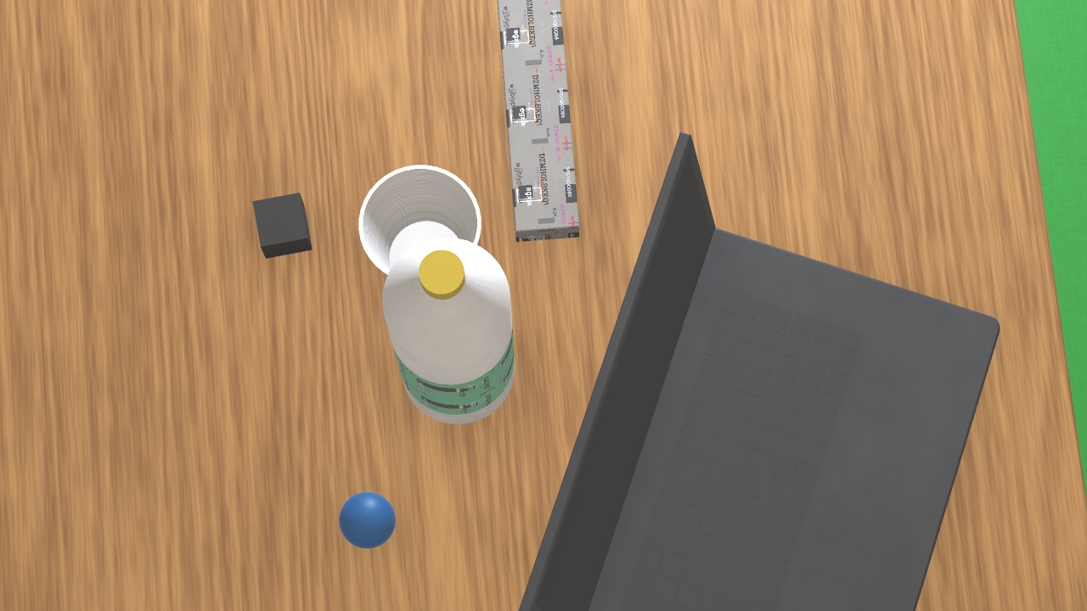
[INFO] depth to the ball @ (367, 520): 190 cm.
[INFO] nearer of the point at (303, 389) and the bottle @ (451, 329): The bottle @ (451, 329).
[INFO] the ball @ (367, 520) to the cup @ (415, 212) straight line: 25 cm.
[INFO] sensor-to-cup @ (415, 212) distance: 198 cm.
[INFO] the point at (191, 467) range from camera: 196 cm.
